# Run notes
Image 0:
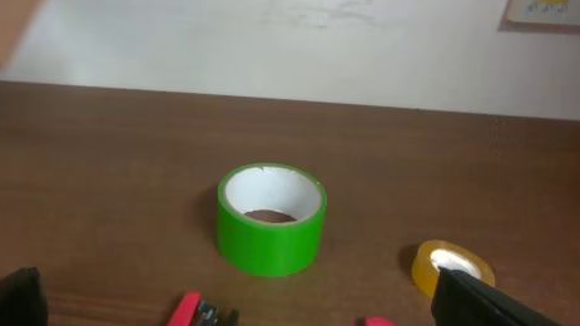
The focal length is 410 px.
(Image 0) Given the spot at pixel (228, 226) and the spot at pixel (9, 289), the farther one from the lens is the spot at pixel (228, 226).
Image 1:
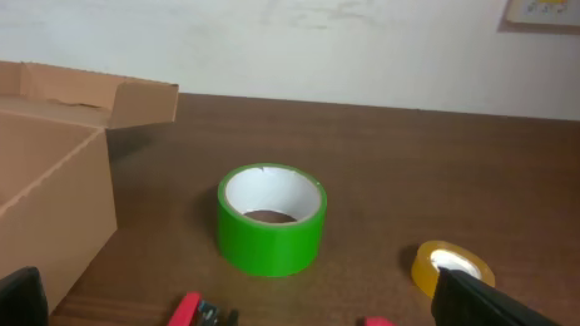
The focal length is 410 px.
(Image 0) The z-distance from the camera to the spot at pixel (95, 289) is 29.1 centimeters.
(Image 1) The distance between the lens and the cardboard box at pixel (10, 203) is 20.7 centimeters.
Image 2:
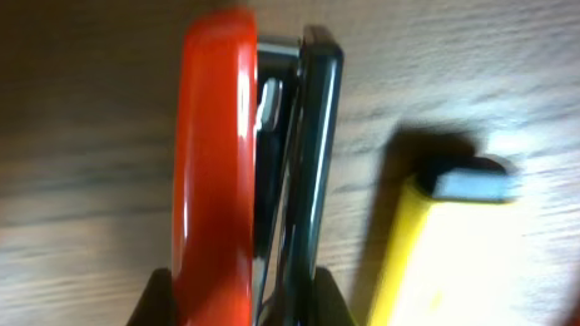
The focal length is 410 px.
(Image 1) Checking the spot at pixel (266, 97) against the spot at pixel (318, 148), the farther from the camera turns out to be the spot at pixel (266, 97).
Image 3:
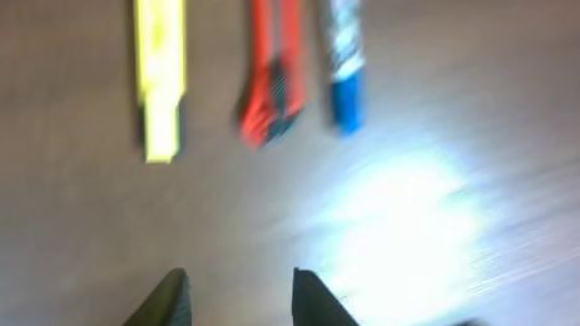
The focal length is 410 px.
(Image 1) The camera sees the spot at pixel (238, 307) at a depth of 29.6 centimeters.
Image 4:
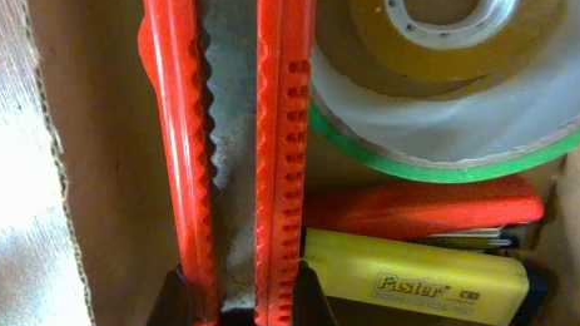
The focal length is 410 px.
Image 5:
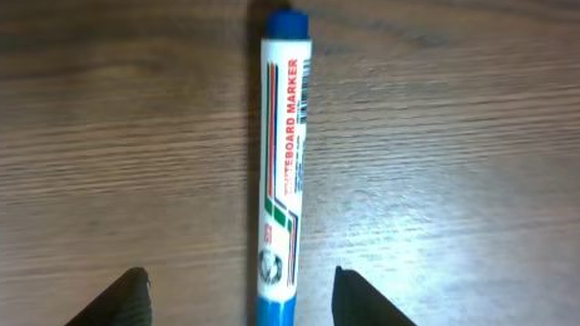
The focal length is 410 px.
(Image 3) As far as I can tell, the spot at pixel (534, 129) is 33.0 centimeters from the camera.
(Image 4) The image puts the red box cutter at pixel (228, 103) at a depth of 6.8 centimeters.
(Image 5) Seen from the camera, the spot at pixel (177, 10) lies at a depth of 12.8 centimeters.
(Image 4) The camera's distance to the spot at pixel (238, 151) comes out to 7.3 centimeters.
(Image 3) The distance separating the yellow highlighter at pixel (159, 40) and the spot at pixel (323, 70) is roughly 10.7 centimeters.
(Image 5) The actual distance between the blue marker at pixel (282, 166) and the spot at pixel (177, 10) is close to 6.2 centimeters.
